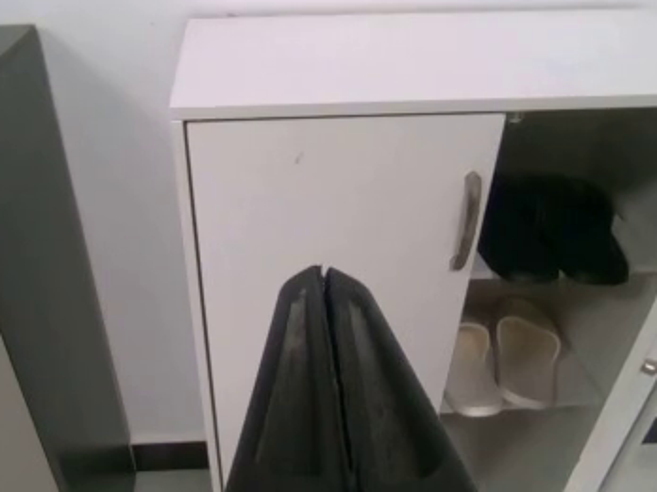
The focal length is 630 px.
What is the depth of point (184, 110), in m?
0.456
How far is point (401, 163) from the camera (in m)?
0.495
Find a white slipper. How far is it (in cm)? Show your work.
Location: (529, 342)
Endpoints: (497, 353), (559, 353)
Span in the image = 559 - 497 = 62 px
Actual span ≈ 8.3 cm
Distance = focal length · actual span / span in the image = 630 · 8.3 / 62 = 84.3 cm
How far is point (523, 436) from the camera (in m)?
0.953
